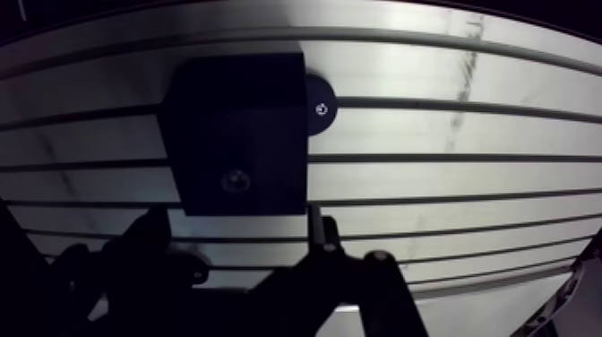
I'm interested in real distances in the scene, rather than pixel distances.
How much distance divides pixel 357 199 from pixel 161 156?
16.9 cm

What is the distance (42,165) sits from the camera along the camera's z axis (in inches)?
10.32

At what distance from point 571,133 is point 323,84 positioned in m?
0.249

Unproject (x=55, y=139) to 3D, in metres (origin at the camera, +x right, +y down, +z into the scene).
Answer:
(-0.209, -0.033, 0.241)

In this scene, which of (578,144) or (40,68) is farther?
(578,144)

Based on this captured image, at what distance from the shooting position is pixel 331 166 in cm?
27.2

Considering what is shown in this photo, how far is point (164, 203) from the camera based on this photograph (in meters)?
0.297

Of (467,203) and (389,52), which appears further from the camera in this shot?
(467,203)

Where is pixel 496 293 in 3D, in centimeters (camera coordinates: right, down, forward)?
(29.3, 17.0, 42.3)

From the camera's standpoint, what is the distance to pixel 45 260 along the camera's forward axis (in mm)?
366

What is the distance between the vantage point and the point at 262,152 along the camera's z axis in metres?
0.174

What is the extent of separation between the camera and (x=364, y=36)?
0.672 ft

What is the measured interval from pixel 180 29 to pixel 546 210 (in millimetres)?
408

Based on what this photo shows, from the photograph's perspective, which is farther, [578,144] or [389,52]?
[578,144]

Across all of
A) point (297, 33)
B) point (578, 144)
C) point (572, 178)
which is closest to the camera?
point (297, 33)

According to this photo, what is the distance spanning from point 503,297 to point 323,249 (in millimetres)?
464

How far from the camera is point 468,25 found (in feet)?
0.630

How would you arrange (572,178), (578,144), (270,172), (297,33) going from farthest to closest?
1. (572,178)
2. (578,144)
3. (297,33)
4. (270,172)

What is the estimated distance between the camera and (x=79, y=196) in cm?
28.8

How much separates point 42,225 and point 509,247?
56.7 cm

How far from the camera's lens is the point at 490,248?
36.2 centimetres

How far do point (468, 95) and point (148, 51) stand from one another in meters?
0.229

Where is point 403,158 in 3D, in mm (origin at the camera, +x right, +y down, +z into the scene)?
(86, -16, 270)
